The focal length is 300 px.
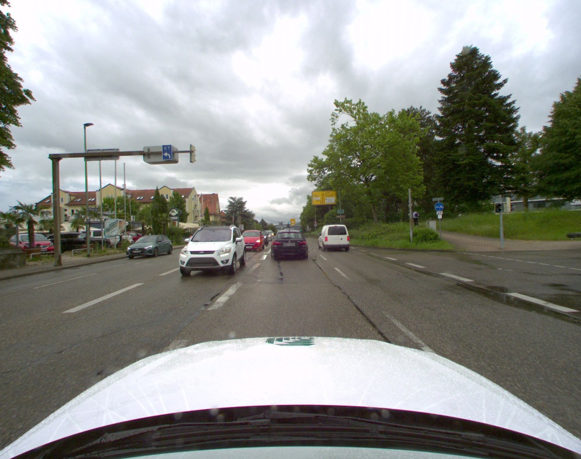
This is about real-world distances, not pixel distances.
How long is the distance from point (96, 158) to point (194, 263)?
10.0 metres

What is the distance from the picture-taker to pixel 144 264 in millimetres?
14649

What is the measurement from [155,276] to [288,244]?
232 inches

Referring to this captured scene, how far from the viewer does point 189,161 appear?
14.9 m

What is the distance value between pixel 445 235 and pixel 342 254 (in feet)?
40.2

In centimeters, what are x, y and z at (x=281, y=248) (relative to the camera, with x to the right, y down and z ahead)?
(-45, 86, 1365)

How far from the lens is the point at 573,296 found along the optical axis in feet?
19.9

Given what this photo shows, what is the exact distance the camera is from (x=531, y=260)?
11.7 meters

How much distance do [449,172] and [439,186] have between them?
8107 mm

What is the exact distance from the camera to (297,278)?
8969 millimetres

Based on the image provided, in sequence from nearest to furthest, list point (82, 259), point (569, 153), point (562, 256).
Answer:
1. point (562, 256)
2. point (82, 259)
3. point (569, 153)

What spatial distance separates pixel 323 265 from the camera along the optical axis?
12016 millimetres

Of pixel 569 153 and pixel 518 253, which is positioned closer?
pixel 518 253

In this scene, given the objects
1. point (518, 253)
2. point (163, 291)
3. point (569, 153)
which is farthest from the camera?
point (569, 153)

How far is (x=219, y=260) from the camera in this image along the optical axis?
9.53 m

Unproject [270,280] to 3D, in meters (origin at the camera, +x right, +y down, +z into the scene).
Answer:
(-0.61, 1.47, 8.77)

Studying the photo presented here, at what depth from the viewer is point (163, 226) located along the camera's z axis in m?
35.1

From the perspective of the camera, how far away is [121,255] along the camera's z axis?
2159cm

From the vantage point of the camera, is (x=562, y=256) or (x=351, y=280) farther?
(x=562, y=256)

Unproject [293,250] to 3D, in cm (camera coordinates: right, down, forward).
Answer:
(11, 94, 1358)

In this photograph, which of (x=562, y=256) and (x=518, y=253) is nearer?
(x=562, y=256)

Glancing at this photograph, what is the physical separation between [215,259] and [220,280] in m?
0.92

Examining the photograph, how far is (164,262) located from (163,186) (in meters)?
68.3
